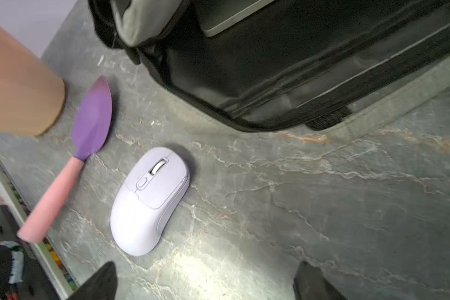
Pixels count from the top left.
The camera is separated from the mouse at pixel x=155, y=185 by 19.5 cm.
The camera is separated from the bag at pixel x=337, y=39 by 17.3 cm.
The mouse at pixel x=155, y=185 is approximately 5.6 cm in width.
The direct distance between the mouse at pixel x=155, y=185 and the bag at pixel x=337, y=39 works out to 19.9 cm.
